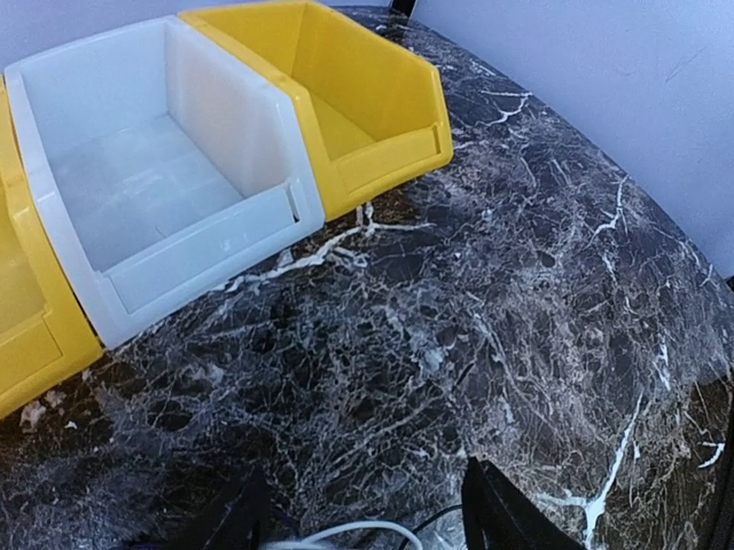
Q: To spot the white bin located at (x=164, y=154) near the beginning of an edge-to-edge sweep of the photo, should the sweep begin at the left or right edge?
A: left
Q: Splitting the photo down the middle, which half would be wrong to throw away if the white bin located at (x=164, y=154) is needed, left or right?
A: left
